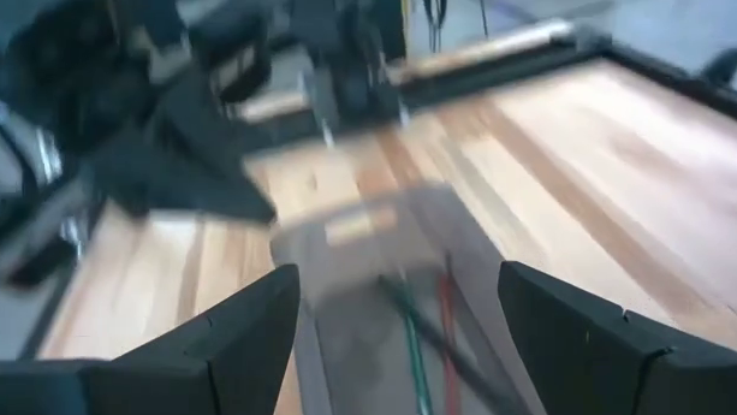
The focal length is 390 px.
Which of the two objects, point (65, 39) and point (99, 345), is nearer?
point (65, 39)

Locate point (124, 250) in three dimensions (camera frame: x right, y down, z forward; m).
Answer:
(-0.276, 0.049, 0.435)

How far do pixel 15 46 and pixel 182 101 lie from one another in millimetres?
60

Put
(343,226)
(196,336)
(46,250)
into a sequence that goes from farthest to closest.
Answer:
(343,226) → (46,250) → (196,336)

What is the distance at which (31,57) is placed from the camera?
0.492ft

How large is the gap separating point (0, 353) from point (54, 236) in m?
0.287

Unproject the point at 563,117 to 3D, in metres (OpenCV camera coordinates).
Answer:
(0.239, -0.111, 0.481)

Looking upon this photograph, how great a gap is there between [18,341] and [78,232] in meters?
0.276

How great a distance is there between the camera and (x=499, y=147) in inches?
18.01

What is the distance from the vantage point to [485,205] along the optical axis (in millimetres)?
389

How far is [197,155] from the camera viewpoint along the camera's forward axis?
18.2cm

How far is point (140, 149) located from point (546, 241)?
1.028 feet

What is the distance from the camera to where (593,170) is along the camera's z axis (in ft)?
1.309

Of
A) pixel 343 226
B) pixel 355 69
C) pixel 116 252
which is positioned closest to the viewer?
pixel 343 226

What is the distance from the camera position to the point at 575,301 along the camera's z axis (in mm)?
80

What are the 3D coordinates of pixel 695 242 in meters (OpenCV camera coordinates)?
(0.263, 0.028, 0.315)

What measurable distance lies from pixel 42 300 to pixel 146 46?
352 millimetres

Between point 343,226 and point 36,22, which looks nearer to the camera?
point 36,22

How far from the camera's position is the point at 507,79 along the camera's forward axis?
1.856ft

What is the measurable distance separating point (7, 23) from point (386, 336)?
271 mm

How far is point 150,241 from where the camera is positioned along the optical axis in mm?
440

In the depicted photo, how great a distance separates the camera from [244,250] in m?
0.400

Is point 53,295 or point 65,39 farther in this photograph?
point 53,295
